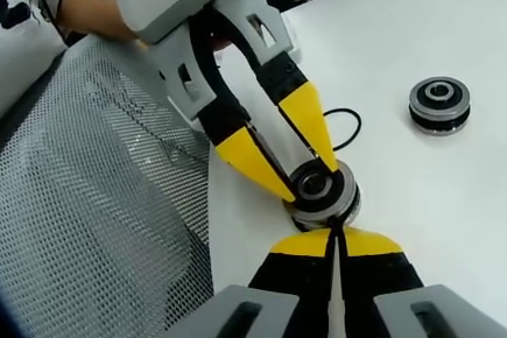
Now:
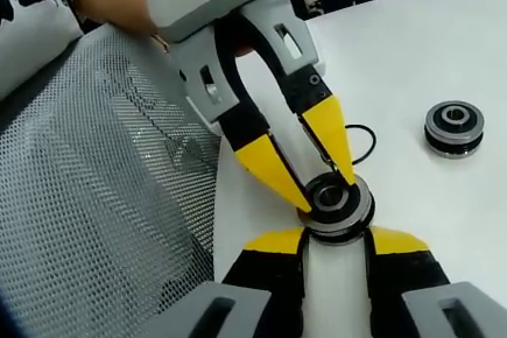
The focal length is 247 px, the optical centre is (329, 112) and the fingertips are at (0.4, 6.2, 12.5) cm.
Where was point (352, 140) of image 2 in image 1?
[332, 125]
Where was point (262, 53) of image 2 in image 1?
[239, 45]
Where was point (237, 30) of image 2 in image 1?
[212, 26]
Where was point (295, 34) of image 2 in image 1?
[268, 23]
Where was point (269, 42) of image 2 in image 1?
[243, 33]
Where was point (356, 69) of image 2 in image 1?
[338, 52]
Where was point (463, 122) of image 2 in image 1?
[447, 98]
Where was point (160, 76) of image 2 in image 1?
[147, 79]
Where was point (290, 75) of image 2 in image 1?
[265, 64]
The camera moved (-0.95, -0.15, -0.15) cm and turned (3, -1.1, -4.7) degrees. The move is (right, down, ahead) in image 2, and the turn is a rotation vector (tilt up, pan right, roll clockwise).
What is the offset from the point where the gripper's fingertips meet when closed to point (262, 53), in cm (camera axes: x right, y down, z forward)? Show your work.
Match in image 1: (239, 45)
Lens distortion: too large to triangulate
Depth ≈ 14.2 cm
Right of the camera ≈ -4.0 cm
Down from the camera ≈ -3.6 cm
Offset = (right, down, depth) - fingertips = (-4.0, -3.6, 14.2) - (0.4, 6.2, 12.5) = (-4.4, -9.8, 1.7) cm
Is that point where the fingertips would close? no
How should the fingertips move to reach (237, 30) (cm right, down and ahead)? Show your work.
Match in image 1: (212, 26)
Lens distortion: too large to triangulate
Depth ≈ 14.1 cm
Right of the camera ≈ -5.8 cm
Down from the camera ≈ -5.1 cm
Offset = (right, down, depth) - fingertips = (-5.8, -5.1, 14.1) - (0.4, 6.2, 12.5) = (-6.2, -11.3, 1.6) cm
Is that point where the fingertips would close? no
